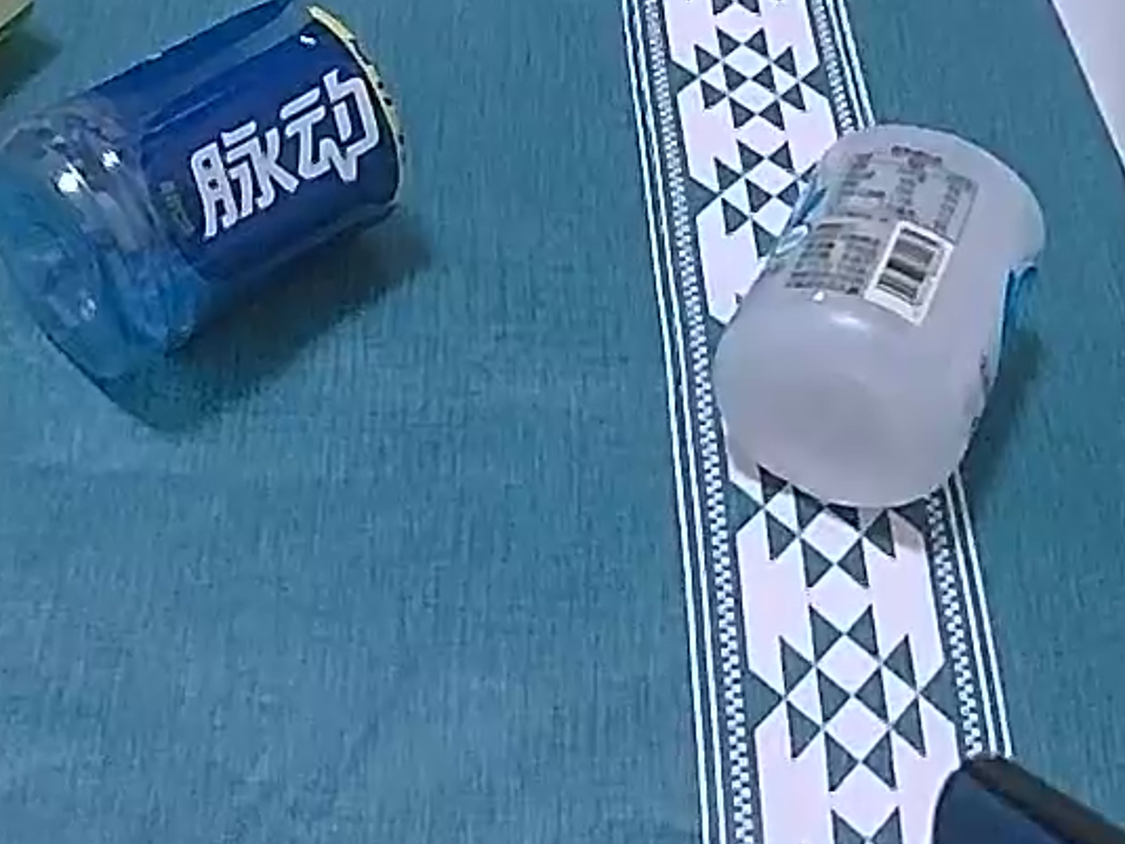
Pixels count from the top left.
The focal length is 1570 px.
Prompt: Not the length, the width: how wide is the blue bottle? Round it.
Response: 6cm

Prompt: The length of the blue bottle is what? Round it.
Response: 10cm

